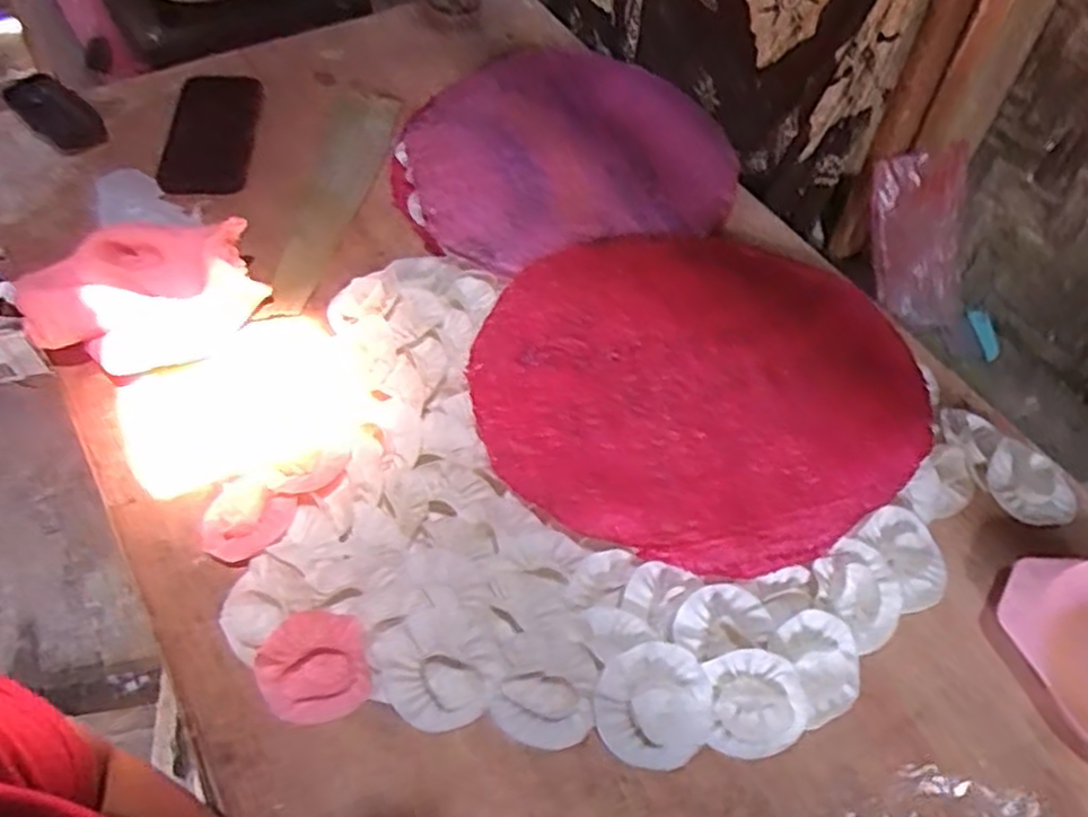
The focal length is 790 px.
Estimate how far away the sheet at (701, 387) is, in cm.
62.2
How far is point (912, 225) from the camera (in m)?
0.758
